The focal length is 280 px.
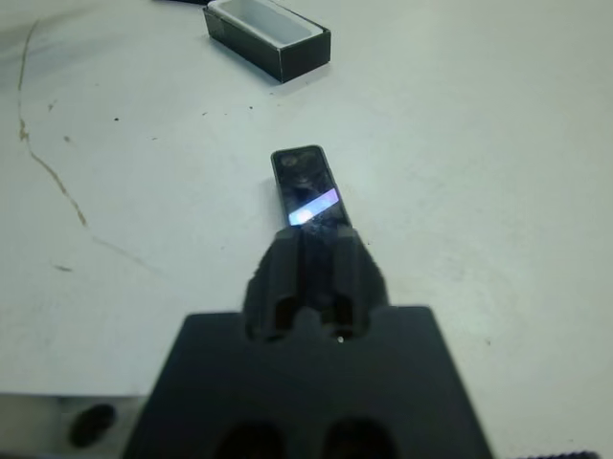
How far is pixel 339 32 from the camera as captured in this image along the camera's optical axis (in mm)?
250

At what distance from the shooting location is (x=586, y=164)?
6.46 inches

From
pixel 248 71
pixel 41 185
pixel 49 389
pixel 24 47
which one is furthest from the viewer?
pixel 24 47

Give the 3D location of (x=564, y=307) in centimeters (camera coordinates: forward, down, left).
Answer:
(12.1, 2.7, -10.7)

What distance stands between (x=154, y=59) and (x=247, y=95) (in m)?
0.098

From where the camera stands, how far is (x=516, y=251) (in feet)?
0.441

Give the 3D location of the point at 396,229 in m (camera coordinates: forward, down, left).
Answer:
(0.141, -0.008, -0.040)

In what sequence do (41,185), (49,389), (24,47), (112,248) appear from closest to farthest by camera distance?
(49,389) → (112,248) → (41,185) → (24,47)

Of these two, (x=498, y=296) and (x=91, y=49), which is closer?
(x=498, y=296)

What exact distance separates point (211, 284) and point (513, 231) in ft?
0.483

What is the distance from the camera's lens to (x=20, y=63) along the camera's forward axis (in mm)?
235

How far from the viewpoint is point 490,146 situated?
0.172 meters

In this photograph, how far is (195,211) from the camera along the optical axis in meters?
0.147

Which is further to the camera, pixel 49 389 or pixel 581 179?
pixel 581 179

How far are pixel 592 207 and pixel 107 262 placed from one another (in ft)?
0.808

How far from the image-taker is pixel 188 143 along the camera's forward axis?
174 mm

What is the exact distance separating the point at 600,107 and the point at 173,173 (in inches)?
11.36

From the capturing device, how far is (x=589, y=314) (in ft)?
0.391

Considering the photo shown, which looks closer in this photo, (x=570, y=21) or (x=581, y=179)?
(x=581, y=179)

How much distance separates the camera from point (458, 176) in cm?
15.9

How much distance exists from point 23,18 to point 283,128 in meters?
0.379

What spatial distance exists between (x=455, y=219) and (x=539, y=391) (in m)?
0.080

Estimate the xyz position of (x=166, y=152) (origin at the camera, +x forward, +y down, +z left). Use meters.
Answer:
(0.170, -0.056, 0.090)
